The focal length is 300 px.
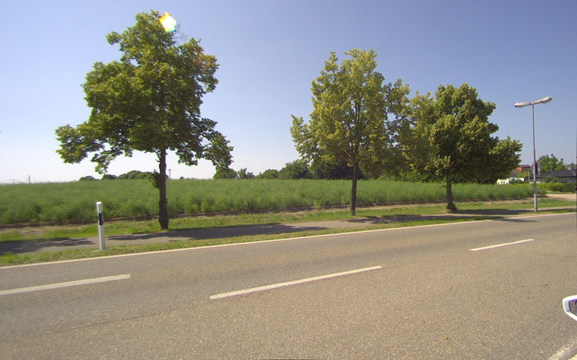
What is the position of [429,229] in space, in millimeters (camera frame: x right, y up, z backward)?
(4402, -1462, -9402)

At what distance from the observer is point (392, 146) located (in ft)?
46.3

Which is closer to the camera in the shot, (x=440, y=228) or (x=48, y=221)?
(x=440, y=228)

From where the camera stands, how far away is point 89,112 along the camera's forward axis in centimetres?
1096

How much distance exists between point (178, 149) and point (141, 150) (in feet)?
11.0

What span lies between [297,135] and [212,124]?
14.9 feet

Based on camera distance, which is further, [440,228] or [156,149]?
[156,149]

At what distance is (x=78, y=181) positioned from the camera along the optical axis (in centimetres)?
3342

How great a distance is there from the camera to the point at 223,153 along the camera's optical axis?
548 inches

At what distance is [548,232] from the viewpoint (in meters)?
9.15

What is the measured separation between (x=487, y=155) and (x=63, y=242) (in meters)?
23.0

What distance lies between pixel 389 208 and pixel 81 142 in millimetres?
19713

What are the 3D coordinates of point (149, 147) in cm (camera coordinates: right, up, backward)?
(-474, 111, -990)

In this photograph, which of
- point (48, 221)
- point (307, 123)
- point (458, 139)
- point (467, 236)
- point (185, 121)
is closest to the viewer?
point (467, 236)

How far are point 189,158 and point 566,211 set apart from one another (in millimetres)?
19815

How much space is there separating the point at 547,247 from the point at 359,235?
4.34 metres

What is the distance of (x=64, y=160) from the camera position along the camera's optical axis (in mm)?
10021

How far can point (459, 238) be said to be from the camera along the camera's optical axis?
806 centimetres

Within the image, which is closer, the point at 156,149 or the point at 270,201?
the point at 156,149

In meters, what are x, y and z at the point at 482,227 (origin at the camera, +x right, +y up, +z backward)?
(6.39, -1.47, -9.89)

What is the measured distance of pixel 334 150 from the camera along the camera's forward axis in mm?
14124

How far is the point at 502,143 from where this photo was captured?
18251 millimetres

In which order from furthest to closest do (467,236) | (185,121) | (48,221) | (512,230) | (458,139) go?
(458,139) → (48,221) → (185,121) → (512,230) → (467,236)
